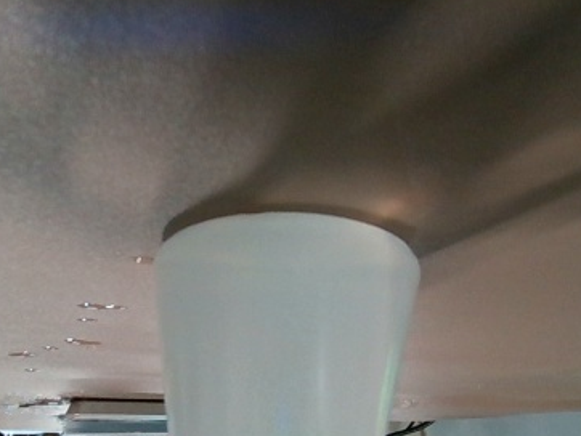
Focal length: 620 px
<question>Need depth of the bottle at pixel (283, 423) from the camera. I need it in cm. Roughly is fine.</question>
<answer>Approx. 13 cm</answer>
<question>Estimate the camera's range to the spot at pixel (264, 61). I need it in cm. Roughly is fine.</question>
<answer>Approx. 9 cm</answer>
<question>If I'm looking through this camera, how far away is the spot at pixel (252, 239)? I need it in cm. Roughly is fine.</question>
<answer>Approx. 14 cm</answer>
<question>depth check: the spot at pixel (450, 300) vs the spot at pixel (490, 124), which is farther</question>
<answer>The spot at pixel (450, 300)</answer>
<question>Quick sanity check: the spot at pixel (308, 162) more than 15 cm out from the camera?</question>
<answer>Nope</answer>
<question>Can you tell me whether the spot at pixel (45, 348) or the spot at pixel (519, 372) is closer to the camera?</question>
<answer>The spot at pixel (45, 348)</answer>
